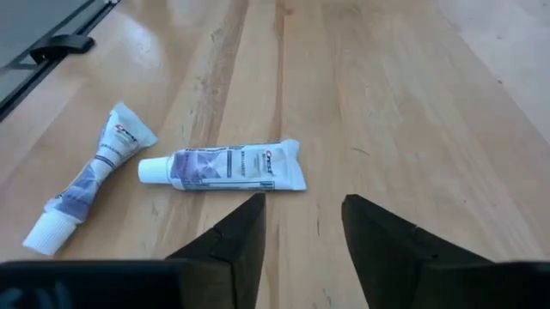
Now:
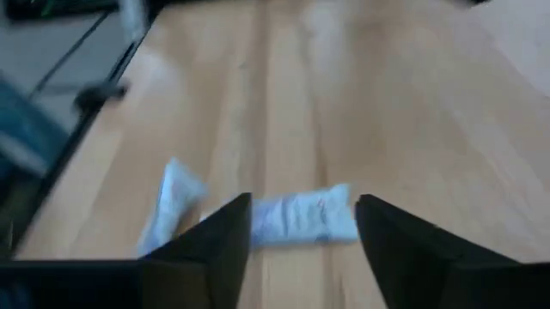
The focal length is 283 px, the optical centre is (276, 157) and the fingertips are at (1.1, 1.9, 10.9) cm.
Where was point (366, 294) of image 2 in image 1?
[302, 242]
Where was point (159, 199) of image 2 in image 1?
[99, 143]
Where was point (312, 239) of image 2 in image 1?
[255, 186]
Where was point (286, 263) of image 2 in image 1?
[226, 208]
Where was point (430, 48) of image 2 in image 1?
[399, 33]
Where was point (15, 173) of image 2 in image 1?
out of view
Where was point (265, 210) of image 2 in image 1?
[209, 155]
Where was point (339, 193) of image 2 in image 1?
[290, 147]
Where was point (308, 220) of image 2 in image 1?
[253, 168]
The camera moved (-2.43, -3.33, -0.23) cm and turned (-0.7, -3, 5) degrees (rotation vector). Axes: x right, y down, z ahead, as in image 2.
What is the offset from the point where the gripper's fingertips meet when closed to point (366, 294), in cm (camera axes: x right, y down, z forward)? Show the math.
Same point in image 1: (302, 242)
Lens distortion: small
Without the rotation = (302, 242) rotated by (0.7, 3, -5) degrees = (324, 236)
Parallax in y = 236 - 294 = -58 px
Pixels from centre = 236 - 157 = 79 px
Depth = (focal length · move down - pixels from centre · move ahead) / parallax = (283 · (-3.33) - 79 · (-0.23)) / (-58) = (-942.39 - (-18.17)) / (-58) = -924.22 / (-58) = 15.9 cm
Right of the camera = (x - centre x) · depth / focal length = (366 - 276) · 15.9 / 283 = 5.1 cm
Down from the camera = (y - centre y) · depth / focal length = (294 - 157) · 15.9 / 283 = 7.7 cm
Offset = (right, down, depth) - fingertips = (5.1, 7.7, 15.9) - (1.1, 1.9, 10.9) = (4.0, 5.8, 5.0) cm
Would closing now pinch that exact spot? no
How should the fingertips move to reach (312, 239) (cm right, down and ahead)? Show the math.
Same point in image 1: (255, 186)
Lens distortion: small
Without the rotation = (255, 186) rotated by (0.7, 3, -5) degrees = (272, 184)
Parallax in y = 184 - 239 = -55 px
Pixels from centre = 184 - 157 = 27 px
Depth = (focal length · move down - pixels from centre · move ahead) / parallax = (283 · (-3.33) - 27 · (-0.23)) / (-55) = (-942.39 - (-6.21)) / (-55) = -936.18 / (-55) = 17.0 cm
Right of the camera = (x - centre x) · depth / focal length = (312 - 276) · 17.0 / 283 = 2.2 cm
Down from the camera = (y - centre y) · depth / focal length = (239 - 157) · 17.0 / 283 = 4.9 cm
Offset = (right, down, depth) - fingertips = (2.2, 4.9, 17.0) - (1.1, 1.9, 10.9) = (1.1, 3.0, 6.1) cm
Would closing now pinch that exact spot? no
